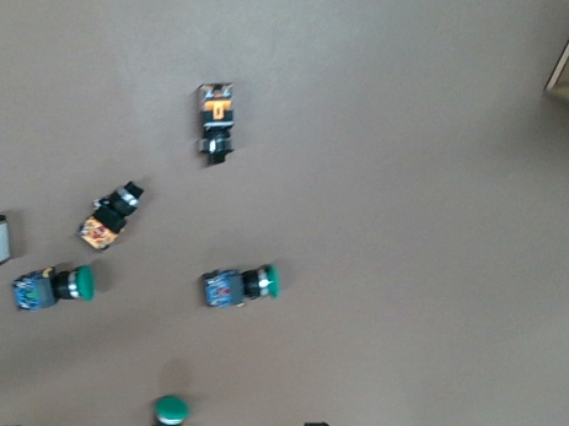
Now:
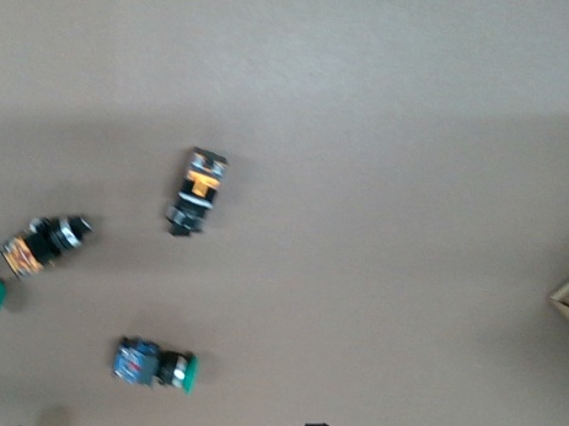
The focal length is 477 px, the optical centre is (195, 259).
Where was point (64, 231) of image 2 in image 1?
[124, 197]
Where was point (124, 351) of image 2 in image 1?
[211, 282]
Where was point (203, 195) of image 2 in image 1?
[223, 117]
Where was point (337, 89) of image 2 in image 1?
out of view
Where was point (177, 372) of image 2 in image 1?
[261, 282]
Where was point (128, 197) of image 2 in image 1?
[162, 151]
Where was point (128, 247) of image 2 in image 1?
[178, 194]
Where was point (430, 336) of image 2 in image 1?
[460, 166]
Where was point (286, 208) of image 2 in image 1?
[293, 105]
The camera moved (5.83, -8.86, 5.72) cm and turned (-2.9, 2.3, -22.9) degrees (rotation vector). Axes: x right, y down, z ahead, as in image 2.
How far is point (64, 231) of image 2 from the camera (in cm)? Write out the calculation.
Match in image 1: (124, 197)
Lens distortion: small
Without the rotation = (124, 197) rotated by (2.9, -2.3, 22.9) degrees = (139, 145)
Parallax in y = 145 − 231 = -86 px
Pixels from centre = 145 − 259 = -114 px
Depth = (focal length × move down − pixels from centre × move ahead) ÷ parallax = (477 × (-8.86) − (-114) × 5.72) ÷ (-86) = (-4226.22 − (-652.08)) ÷ (-86) = -3574.14 ÷ (-86) = 41.6 cm
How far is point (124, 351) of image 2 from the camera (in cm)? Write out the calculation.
Match in image 1: (211, 282)
Lens distortion: small
Without the rotation = (211, 282) rotated by (2.9, -2.3, 22.9) degrees = (187, 259)
Parallax in y = 259 − 351 = -92 px
Pixels from centre = 259 − 259 = 0 px
Depth = (focal length × move down − pixels from centre × move ahead) ÷ parallax = (477 × (-8.86) − 0 × 5.72) ÷ (-92) = (-4226.22 − 0) ÷ (-92) = -4226.22 ÷ (-92) = 45.9 cm
